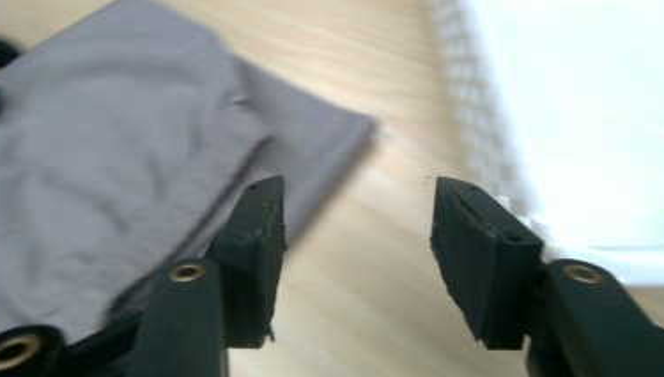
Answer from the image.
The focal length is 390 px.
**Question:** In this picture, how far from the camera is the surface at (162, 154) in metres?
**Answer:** 0.219 meters or so.

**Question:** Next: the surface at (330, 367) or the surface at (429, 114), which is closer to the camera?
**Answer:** The surface at (330, 367) is nearer the lens.

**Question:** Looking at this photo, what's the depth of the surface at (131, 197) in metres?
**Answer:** That's 0.209 meters.

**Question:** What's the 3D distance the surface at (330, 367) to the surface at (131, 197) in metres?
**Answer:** Estimated: 0.137 meters.

